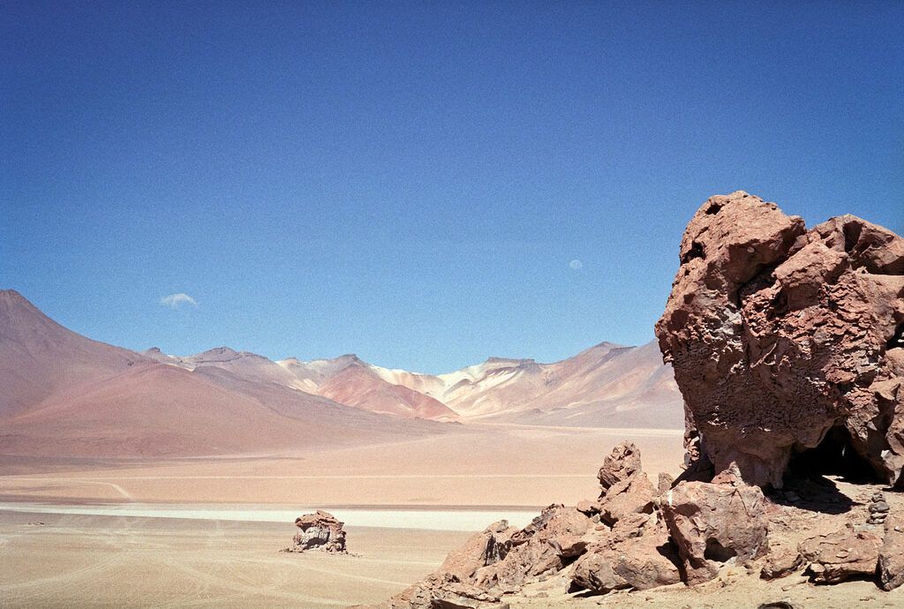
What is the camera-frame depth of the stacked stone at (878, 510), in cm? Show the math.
Edge pixels: (877, 492), (877, 525)
Physical size across the view ≈ 33.6 cm
Size in pixels = 525 − 492 = 33 px
Focal length ≈ 820 px
Depth = focal length × physical size ÷ size in pixels = 820 × 33.6 ÷ 33 = 834.9 cm
